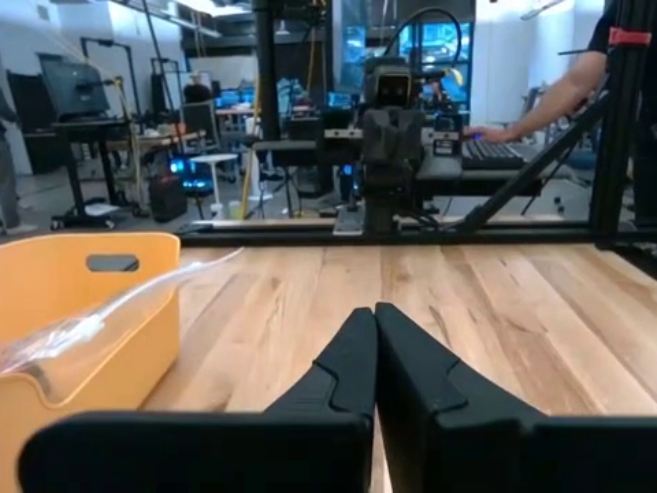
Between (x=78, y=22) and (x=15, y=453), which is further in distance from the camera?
(x=78, y=22)

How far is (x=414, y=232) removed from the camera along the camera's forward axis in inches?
28.59

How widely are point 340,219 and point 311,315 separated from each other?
299mm

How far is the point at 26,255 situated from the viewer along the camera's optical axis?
1.479ft

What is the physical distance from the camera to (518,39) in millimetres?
4159

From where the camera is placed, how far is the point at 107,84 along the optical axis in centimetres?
402.0

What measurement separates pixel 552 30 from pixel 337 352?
4906mm

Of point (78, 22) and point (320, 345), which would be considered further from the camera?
point (78, 22)

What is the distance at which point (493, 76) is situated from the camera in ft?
14.145

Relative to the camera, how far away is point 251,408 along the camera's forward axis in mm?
374

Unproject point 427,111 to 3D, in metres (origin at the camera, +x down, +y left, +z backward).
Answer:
(-0.179, -0.132, -0.589)

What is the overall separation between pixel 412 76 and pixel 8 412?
1.767 feet

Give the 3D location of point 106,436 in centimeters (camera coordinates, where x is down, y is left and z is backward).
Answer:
(1.5, 1.7, -3.4)

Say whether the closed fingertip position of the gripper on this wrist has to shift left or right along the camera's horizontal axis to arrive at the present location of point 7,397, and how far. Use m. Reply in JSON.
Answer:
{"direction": "left", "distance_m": 0.178}

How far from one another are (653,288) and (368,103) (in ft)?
1.405

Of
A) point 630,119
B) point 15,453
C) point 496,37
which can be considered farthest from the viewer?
point 496,37

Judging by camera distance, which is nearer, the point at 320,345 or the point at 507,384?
the point at 507,384

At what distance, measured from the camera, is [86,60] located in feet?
12.627

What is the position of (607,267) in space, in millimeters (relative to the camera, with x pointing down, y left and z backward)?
(29, -379, -593)

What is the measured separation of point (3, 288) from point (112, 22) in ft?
16.132

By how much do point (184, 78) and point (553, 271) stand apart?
4.474 meters

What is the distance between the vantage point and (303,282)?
1.965 feet

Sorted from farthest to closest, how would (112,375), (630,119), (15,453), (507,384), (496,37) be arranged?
(496,37) → (630,119) → (507,384) → (112,375) → (15,453)

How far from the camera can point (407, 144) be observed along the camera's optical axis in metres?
0.567

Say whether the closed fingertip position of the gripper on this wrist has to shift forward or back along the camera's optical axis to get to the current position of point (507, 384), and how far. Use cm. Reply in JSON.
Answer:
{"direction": "forward", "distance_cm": 27.4}

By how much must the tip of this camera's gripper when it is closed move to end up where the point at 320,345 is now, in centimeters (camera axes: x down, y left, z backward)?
(8.2, 1.9, -34.9)

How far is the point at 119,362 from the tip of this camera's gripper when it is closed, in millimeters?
279
